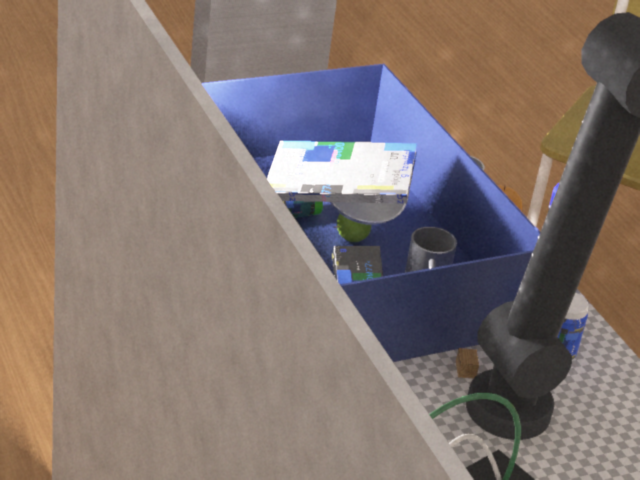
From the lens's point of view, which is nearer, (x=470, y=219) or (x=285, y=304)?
(x=285, y=304)

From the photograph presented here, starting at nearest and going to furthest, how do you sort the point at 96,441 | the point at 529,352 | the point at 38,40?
the point at 529,352
the point at 96,441
the point at 38,40

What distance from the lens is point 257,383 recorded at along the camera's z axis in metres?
1.718

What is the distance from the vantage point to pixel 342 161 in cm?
235.3

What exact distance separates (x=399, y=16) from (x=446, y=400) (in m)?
3.153

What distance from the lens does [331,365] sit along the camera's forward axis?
1.495 metres

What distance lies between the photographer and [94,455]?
2.595 metres

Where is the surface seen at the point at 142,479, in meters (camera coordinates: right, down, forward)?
(-0.288, 0.389, 2.296)

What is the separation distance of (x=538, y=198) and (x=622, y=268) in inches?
18.69

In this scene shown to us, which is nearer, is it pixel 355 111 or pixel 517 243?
pixel 517 243

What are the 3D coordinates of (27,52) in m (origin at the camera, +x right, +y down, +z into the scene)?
(-0.941, -0.603, 4.547)

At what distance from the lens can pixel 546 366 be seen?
6.550 ft

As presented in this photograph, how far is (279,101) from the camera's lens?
2552mm

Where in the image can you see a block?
[467, 363]

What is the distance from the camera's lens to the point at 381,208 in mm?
2399

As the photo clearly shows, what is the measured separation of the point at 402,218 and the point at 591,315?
380 mm

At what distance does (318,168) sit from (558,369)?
562mm

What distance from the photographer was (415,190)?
255.9 cm
